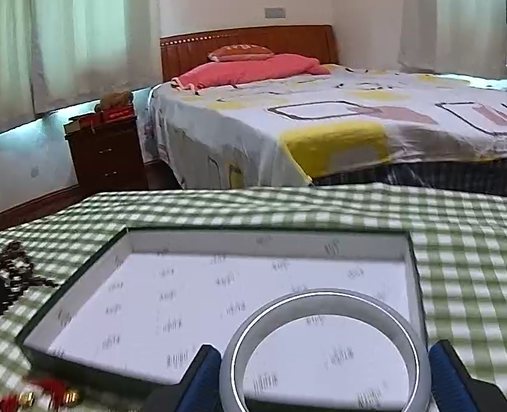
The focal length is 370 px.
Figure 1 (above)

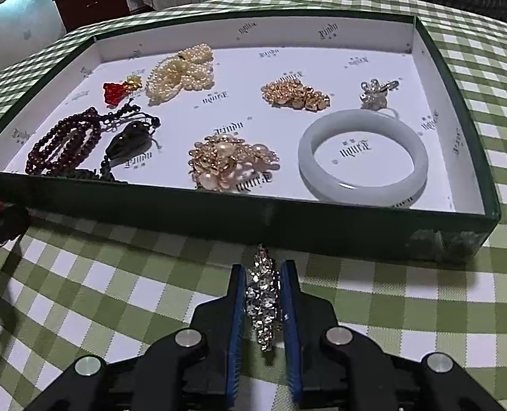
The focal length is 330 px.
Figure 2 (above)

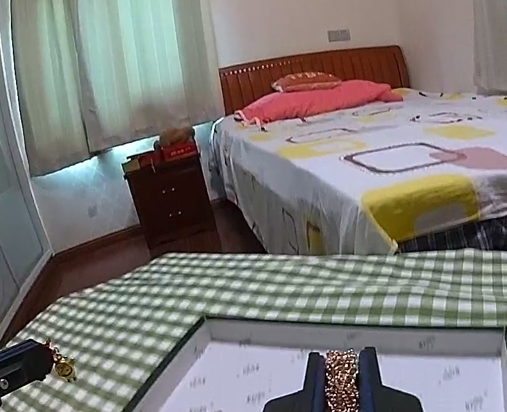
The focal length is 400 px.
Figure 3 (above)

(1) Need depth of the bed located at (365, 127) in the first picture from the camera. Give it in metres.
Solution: 0.67 m
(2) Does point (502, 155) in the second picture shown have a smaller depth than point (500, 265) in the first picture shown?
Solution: yep
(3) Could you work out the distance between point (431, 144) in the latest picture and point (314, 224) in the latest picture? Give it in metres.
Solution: 0.38 m
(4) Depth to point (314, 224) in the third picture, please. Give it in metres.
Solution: 0.82 m
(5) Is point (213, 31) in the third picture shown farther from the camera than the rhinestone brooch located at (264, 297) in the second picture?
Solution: yep
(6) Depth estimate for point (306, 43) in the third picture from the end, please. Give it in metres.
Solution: 2.77 m
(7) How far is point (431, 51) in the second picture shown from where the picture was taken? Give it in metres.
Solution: 0.19 m
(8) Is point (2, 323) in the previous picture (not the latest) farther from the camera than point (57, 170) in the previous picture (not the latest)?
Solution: nope
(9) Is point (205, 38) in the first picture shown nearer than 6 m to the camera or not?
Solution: yep
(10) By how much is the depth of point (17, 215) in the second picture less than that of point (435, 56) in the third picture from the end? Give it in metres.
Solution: 1.62 m
